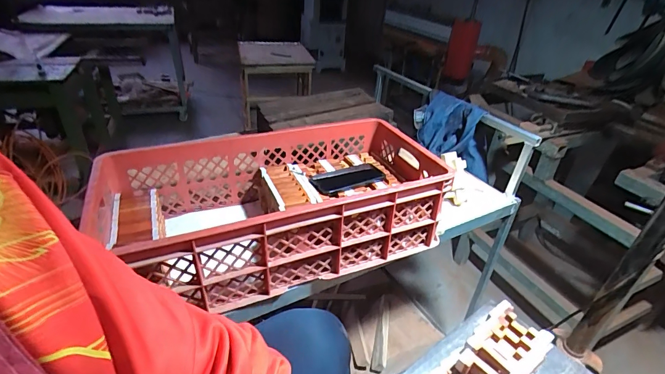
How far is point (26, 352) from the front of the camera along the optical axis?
7.23 inches

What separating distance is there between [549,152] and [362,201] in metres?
1.012

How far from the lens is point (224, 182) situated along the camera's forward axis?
85.8cm

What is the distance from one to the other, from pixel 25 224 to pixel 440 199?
66.0 centimetres

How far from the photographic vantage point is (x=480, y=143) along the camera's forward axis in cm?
106.7

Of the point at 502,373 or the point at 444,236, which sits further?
the point at 444,236

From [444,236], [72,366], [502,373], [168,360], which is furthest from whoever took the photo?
[444,236]

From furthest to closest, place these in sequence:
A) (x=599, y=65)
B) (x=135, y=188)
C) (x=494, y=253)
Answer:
(x=599, y=65) → (x=494, y=253) → (x=135, y=188)

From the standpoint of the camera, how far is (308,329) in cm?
50.3

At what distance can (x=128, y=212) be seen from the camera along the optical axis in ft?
2.316

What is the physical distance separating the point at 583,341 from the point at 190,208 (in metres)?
0.914

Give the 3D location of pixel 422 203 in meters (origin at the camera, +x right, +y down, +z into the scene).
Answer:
(0.178, 0.032, 0.725)

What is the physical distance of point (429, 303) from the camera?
1626 mm

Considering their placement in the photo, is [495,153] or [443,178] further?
[495,153]

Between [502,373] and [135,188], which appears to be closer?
[502,373]

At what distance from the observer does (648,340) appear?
153.2 centimetres

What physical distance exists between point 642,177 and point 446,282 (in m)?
0.841

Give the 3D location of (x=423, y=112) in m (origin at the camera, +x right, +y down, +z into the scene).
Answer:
(0.275, -0.225, 1.109)

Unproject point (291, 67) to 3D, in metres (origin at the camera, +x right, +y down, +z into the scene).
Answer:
(-0.288, -0.837, 2.573)

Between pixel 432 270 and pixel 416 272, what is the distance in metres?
0.088

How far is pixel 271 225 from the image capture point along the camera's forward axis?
58.7 cm

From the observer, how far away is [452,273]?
1736mm

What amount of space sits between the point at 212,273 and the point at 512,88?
1.424 metres
